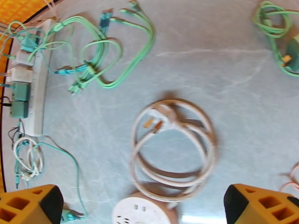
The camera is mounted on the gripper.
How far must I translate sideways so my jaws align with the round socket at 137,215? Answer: 10 mm left
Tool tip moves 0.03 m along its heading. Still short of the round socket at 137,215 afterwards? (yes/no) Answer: yes
